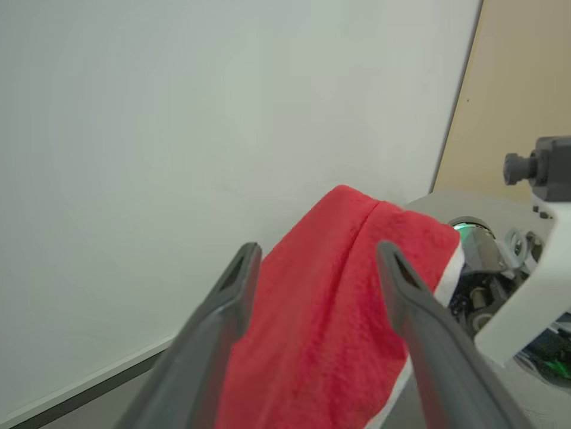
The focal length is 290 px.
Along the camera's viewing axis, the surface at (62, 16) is 44.1 cm out.
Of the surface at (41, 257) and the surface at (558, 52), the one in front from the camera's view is the surface at (41, 257).
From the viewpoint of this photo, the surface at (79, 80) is 47.8 cm away.
